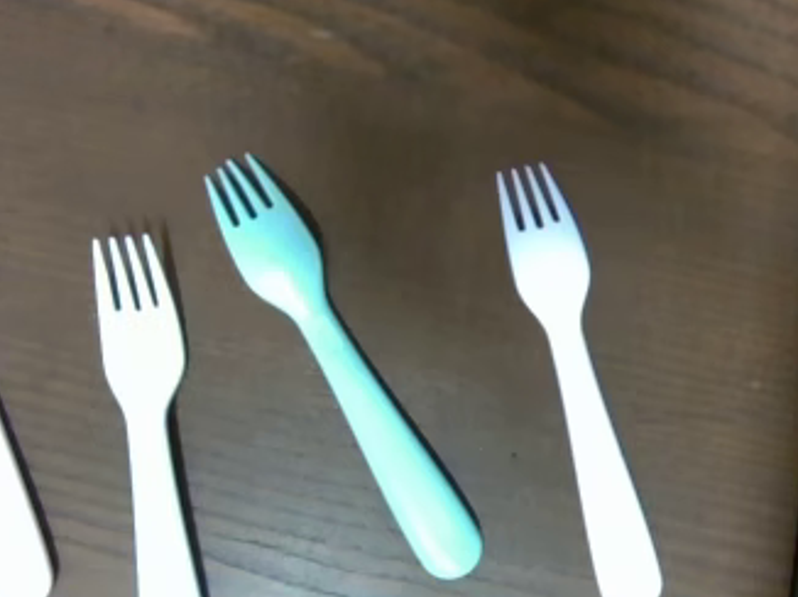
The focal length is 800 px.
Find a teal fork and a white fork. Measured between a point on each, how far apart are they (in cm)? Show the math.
Teal fork: pixel (265, 231), depth ≈ 25.8 cm
White fork: pixel (140, 341), depth ≈ 26.2 cm
Gap in the image plane ≈ 5.5 cm
Depth gap = 26.2 - 25.8 = 0.4 cm
Straight-line distance = sqrt(gap in the image plane^2 + depth gap^2) = sqrt(5.5^2 + 0.4^2) = 5.5 cm
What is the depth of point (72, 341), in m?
0.263
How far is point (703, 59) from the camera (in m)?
0.281
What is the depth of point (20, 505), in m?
0.259
